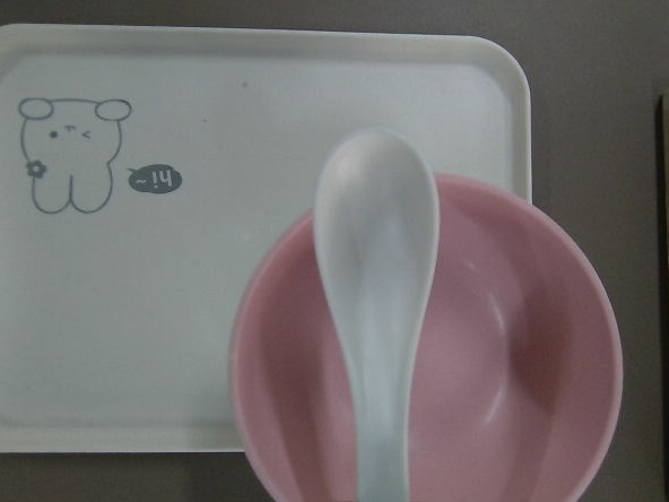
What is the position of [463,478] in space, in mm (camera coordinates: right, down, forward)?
(54, 94, 217)

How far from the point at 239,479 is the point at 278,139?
0.593 feet

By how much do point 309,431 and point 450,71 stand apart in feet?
0.671

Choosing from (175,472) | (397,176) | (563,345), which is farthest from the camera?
(175,472)

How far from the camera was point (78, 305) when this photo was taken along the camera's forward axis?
273mm

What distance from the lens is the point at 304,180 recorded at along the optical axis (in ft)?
0.929

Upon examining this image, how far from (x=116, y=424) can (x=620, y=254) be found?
28.6cm

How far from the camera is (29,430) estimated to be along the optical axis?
0.267 meters

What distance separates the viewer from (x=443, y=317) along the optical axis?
23.6 centimetres

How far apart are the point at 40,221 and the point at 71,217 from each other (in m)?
0.016

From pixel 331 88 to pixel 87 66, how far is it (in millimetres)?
132

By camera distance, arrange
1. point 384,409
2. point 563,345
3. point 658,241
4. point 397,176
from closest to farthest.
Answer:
point 384,409
point 397,176
point 563,345
point 658,241

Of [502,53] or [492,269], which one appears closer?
[492,269]

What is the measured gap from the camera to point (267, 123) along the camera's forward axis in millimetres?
284

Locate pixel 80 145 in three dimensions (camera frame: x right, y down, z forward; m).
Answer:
(-0.135, -0.056, 0.279)

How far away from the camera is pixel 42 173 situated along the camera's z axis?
0.907 ft

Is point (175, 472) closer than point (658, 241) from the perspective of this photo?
Yes

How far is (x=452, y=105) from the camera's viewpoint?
0.289m

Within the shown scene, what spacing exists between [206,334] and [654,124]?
0.907 feet

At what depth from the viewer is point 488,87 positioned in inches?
11.45

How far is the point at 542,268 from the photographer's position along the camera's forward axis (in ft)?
0.644

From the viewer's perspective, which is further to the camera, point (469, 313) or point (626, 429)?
point (626, 429)

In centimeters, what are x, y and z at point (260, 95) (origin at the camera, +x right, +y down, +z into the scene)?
(-4.0, -8.5, 28.5)
